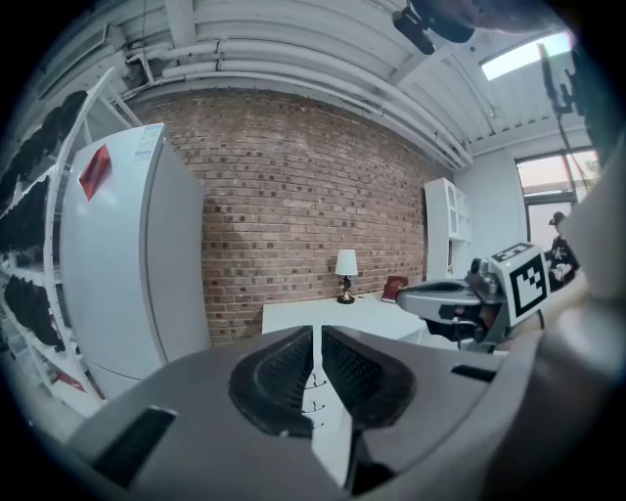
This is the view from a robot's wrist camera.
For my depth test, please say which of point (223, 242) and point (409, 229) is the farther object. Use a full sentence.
Of point (223, 242) and point (409, 229), the more remote from the camera is point (409, 229).

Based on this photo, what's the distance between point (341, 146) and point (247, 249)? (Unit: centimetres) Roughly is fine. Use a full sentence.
Point (341, 146) and point (247, 249) are 115 centimetres apart.

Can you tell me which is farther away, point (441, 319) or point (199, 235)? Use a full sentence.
Checking point (441, 319) against point (199, 235), the farther from the camera turns out to be point (199, 235).

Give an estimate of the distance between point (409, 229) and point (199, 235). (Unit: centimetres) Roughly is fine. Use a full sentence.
The real-world distance between point (409, 229) and point (199, 235) is approximately 182 centimetres.

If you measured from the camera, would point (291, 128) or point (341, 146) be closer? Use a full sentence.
Between point (291, 128) and point (341, 146), the lens is nearest to point (291, 128).

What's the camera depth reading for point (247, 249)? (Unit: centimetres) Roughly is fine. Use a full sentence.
Seen from the camera, point (247, 249) lies at a depth of 91 centimetres.

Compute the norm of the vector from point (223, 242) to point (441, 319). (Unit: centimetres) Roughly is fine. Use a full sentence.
Going straight from point (223, 242) to point (441, 319) covers 104 centimetres.

